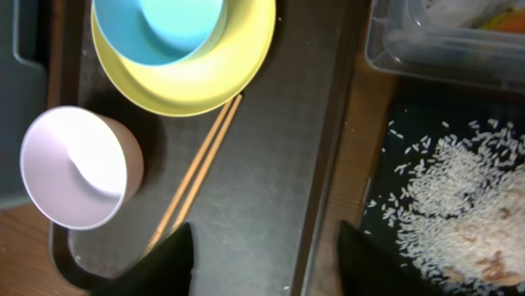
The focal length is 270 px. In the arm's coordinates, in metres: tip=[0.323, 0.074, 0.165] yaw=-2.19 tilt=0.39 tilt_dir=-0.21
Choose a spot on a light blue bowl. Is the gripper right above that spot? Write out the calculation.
Light blue bowl: pixel (161, 32)
Spot straight below the gripper: (289, 170)
Error right in the image ≈ -0.132 m
Error up in the image ≈ 0.139 m
Image right, in the arm's axes = (cos(yaw), sin(yaw)) = (cos(-2.19), sin(-2.19)) = (-0.580, -0.814)
Image up, in the arm's axes = (-sin(yaw), cos(yaw)) = (0.814, -0.580)
Move = error right * image right + error up * image up = -0.132 * (-0.580, -0.814) + 0.139 * (0.814, -0.580) = (0.190, 0.027) m
Target = tip + move = (0.323, 0.074) + (0.190, 0.027) = (0.513, 0.101) m
Length of the move = sqrt(0.190^2 + 0.027^2) = 0.192 m
Lined up (within 0.02 m)? 0.192 >= 0.02, so no
